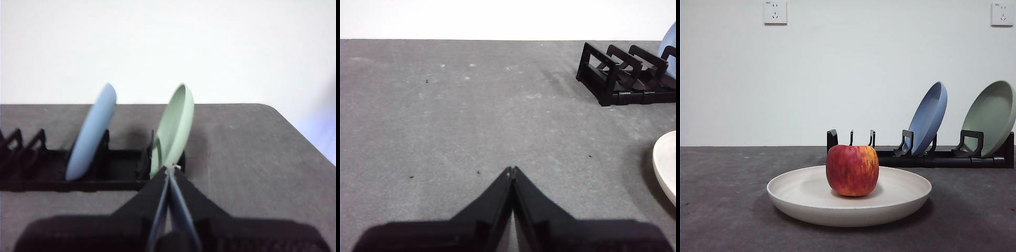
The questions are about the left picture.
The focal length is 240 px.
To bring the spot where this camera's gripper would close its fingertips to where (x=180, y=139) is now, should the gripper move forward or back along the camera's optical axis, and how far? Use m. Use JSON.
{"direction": "forward", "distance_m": 0.239}

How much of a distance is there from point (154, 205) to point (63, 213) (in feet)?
1.276

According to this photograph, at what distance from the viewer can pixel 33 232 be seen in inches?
1.77

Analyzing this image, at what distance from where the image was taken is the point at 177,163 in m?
0.432

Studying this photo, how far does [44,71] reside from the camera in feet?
2.445

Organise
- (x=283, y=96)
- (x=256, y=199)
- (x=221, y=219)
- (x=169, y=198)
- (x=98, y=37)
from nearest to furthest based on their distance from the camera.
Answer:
(x=221, y=219) → (x=169, y=198) → (x=256, y=199) → (x=98, y=37) → (x=283, y=96)

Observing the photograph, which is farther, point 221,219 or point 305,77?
point 305,77

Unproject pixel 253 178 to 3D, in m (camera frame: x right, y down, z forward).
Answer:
(0.170, 0.112, 0.497)

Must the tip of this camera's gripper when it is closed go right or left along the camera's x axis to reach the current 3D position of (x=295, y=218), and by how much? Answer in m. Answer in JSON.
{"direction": "right", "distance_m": 0.213}

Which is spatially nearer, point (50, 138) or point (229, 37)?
point (50, 138)

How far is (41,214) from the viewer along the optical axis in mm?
399

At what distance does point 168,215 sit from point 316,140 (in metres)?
0.873

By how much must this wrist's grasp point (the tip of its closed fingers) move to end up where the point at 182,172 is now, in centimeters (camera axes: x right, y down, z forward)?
(2.0, 6.2, 30.9)

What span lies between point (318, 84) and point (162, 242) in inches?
36.21

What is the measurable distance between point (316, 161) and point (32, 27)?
0.838 m

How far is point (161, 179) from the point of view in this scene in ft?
0.337

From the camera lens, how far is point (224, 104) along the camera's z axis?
2.728ft

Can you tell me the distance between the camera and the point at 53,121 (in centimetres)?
68.0

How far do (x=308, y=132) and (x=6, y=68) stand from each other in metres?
1.066

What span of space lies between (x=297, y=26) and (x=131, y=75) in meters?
0.535

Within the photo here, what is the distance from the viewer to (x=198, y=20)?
2.314 ft

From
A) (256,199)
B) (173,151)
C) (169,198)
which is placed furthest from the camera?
(256,199)

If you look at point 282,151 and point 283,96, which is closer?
point 282,151

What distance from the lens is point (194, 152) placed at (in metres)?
0.574

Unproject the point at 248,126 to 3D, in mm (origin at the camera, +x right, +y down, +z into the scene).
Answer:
(223, 3, 698)

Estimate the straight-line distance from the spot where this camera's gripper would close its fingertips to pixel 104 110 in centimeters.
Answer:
27.9

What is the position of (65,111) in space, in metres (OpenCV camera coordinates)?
(-0.331, -0.043, 0.737)
